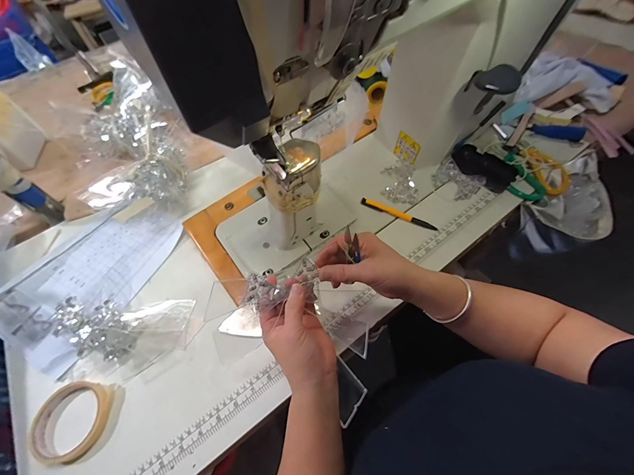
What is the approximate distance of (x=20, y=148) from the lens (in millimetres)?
634

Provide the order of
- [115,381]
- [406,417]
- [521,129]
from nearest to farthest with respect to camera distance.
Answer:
[406,417] < [115,381] < [521,129]

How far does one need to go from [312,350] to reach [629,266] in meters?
1.292

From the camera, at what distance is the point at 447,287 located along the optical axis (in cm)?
33.7

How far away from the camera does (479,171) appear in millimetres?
543

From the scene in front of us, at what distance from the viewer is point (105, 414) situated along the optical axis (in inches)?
14.96

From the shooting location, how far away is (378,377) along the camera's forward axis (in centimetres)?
57.0

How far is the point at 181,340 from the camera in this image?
428 mm

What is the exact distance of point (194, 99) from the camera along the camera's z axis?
0.595 feet

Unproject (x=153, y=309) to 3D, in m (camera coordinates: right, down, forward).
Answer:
(-0.249, 0.111, 0.446)

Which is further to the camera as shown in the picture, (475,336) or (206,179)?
(206,179)

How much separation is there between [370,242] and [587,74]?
26.30 inches

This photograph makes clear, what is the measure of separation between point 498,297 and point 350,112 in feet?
1.505

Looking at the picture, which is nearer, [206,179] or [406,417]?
[406,417]

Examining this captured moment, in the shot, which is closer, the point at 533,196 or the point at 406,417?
the point at 406,417

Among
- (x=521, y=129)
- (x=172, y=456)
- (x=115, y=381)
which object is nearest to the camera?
(x=172, y=456)

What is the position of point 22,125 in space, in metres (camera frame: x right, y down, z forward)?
(-0.649, -0.247, 0.643)

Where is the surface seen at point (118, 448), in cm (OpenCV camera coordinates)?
(-24.6, 26.0, 36.1)

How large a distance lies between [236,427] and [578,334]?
0.401 m

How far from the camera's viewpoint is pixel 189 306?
45.3 centimetres

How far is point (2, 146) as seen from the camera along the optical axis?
0.607m

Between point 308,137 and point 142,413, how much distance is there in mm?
545

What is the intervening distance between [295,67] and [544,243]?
574 millimetres
